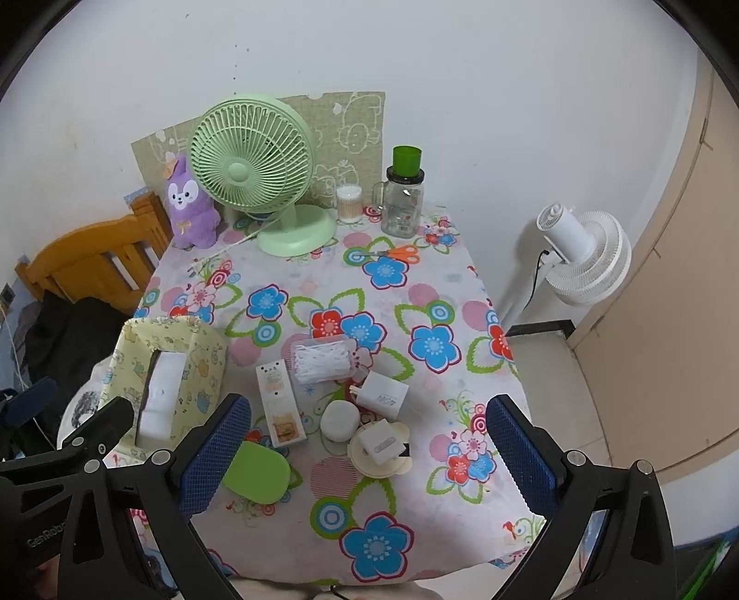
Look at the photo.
Output the position of the cream disc relative to the camera: x, y, z in millimetres, axes x right, y down, z forward. -> 43, 180, 313
What is the position of the round white puck expressed in the camera frame? Axes: x right, y down, z forward. Answer in millimetres. -> -33, 131, 340
